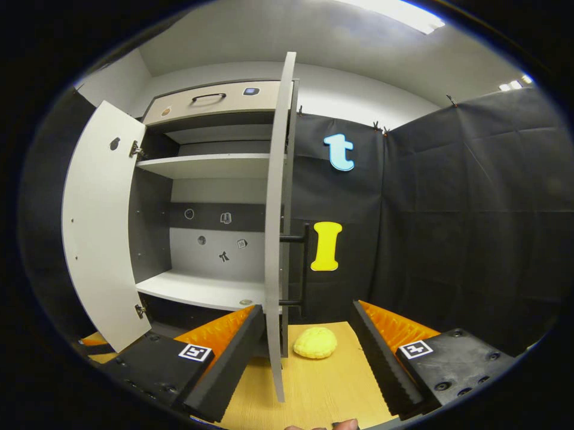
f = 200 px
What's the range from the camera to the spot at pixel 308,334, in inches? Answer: 24.5
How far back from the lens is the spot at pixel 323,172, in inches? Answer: 41.7
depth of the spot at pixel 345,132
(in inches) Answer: 43.0
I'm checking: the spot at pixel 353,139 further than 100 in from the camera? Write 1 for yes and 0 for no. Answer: 0
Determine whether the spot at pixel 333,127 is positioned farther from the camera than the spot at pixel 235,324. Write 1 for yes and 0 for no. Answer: 1
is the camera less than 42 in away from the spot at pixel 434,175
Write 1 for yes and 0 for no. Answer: 1
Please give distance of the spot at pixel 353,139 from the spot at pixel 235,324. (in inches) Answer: 49.6
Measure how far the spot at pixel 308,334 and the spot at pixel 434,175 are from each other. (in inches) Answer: 39.3
